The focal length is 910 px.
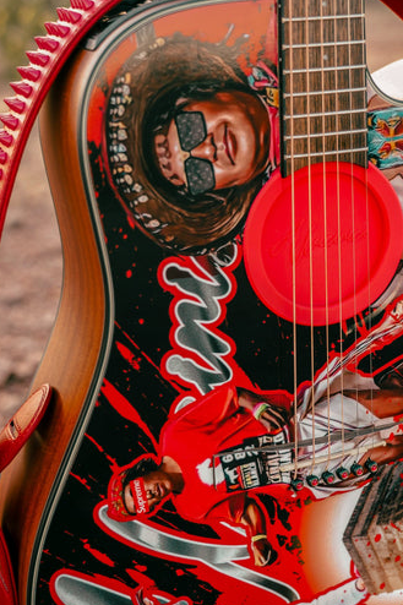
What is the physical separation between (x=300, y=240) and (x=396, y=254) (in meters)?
0.10

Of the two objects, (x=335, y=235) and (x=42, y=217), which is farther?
(x=42, y=217)

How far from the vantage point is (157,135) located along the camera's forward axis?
2.50 feet

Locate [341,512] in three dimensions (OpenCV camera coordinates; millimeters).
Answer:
(138, 208, 895)

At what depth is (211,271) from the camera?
31.7 inches

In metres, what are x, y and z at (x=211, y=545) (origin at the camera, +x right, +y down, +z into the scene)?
(0.01, 0.23, 0.85)

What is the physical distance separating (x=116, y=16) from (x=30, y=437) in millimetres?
395

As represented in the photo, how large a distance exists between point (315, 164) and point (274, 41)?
0.38ft

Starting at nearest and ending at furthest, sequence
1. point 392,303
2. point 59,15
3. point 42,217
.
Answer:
point 59,15, point 392,303, point 42,217

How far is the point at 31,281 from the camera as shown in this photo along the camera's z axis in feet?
9.16

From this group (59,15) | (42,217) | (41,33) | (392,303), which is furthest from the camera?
(41,33)

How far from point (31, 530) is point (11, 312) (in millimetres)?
1792

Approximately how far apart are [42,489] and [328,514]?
279mm

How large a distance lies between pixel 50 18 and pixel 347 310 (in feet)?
13.3

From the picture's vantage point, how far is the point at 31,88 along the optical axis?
0.76 meters

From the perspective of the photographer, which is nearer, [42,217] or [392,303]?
[392,303]

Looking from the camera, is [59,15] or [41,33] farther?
[41,33]

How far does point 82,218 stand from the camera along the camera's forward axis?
78cm

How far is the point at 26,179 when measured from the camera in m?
3.76

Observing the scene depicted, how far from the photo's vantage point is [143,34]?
2.43ft

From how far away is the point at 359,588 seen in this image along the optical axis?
0.91 metres

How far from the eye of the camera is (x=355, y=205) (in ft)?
2.80

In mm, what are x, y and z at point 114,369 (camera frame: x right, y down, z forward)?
(-75, 58, 795)
